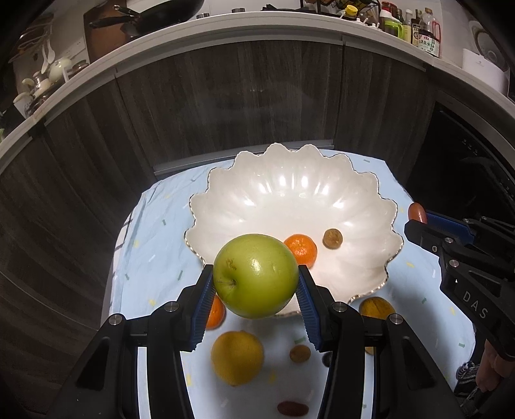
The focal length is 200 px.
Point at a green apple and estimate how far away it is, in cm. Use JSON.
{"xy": [256, 276], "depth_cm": 8.9}
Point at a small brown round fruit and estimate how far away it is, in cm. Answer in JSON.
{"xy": [332, 238], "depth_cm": 25.4}
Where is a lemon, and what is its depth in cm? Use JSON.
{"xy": [237, 357], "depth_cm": 15.2}
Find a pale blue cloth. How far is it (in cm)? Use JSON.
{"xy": [154, 238], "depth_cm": 30.3}
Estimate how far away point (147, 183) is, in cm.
59.1
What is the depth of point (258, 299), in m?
0.086
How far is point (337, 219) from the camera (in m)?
0.300
